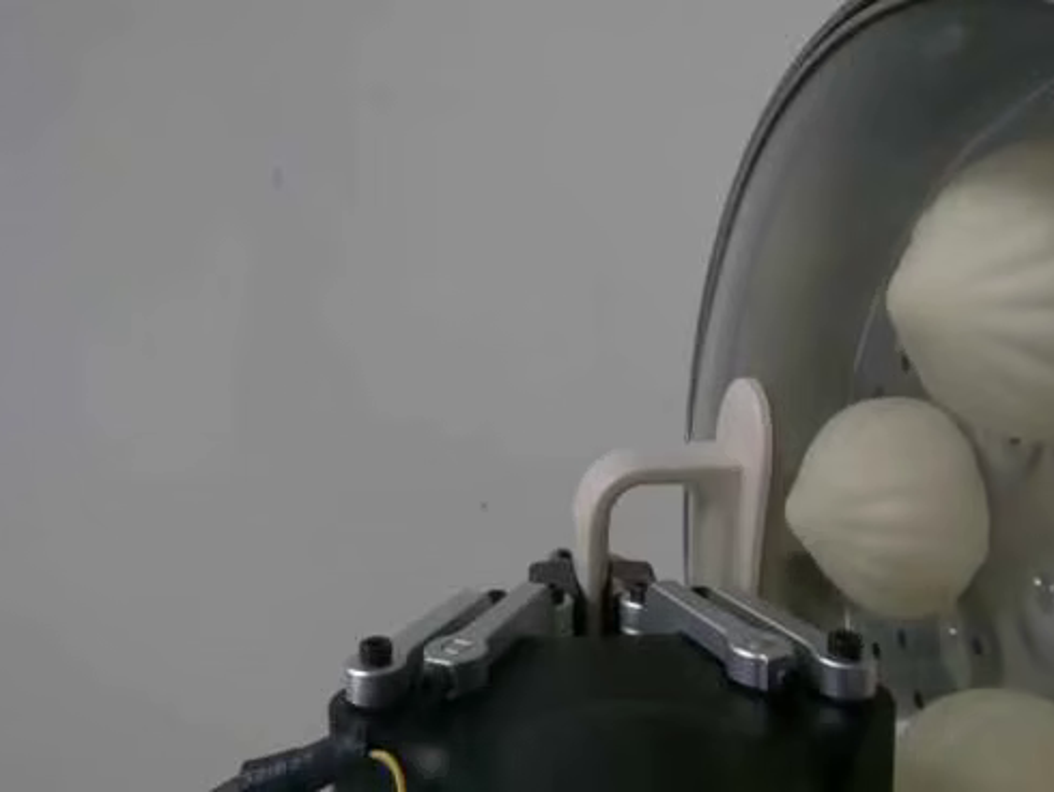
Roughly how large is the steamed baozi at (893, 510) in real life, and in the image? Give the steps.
Actual size ≈ 6.5 cm
Edge pixels: (828, 576), (965, 439)
Size in the image = sqrt((965 - 828)^2 + (576 - 439)^2) = 194 px
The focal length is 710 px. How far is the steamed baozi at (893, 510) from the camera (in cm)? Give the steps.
Distance = focal length * actual size / size in the image = 710 * 6.5 / 194 = 23.8 cm
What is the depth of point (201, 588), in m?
0.51
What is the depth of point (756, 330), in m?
0.28
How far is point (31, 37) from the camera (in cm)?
44.1
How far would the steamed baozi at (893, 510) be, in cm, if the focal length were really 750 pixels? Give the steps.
Distance = focal length * actual size / size in the image = 750 * 6.5 / 194 = 25.1 cm
